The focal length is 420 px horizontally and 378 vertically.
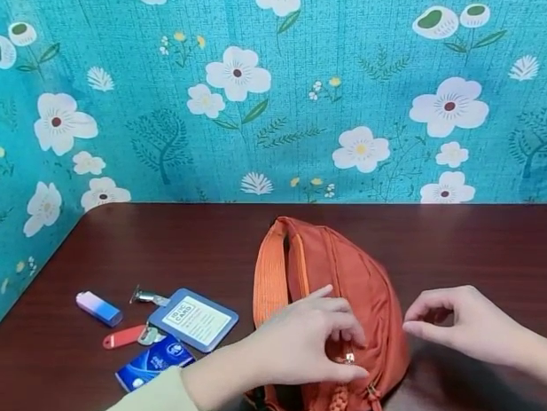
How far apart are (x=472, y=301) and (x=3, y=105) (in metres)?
0.600

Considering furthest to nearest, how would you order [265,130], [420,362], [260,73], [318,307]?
[265,130]
[260,73]
[420,362]
[318,307]

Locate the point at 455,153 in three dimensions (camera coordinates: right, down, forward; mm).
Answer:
(306, -96, 681)

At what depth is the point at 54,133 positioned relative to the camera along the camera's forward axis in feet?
2.245

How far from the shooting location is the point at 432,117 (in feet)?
2.090

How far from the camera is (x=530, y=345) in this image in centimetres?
38.4

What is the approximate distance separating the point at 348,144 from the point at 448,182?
0.198 m

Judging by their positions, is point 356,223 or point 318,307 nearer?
point 318,307

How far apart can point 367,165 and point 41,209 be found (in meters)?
0.509

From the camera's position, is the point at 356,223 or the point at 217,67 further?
the point at 356,223

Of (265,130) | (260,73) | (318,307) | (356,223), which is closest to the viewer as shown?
(318,307)

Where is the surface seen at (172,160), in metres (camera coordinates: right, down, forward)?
(-0.174, -0.087, 0.731)

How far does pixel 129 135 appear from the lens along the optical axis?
0.704 metres

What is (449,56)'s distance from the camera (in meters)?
0.562

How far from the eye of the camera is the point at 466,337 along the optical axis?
40.2 cm

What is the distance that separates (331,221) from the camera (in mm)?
764

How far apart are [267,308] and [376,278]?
0.508 feet

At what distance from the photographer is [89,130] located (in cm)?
70.7

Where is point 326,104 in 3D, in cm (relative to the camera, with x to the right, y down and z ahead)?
(8.0, -17.0, 61.6)

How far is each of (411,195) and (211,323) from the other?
1.348 feet

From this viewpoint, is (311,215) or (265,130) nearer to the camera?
(265,130)

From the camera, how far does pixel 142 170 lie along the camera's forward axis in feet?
2.499

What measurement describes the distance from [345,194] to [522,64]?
1.188ft
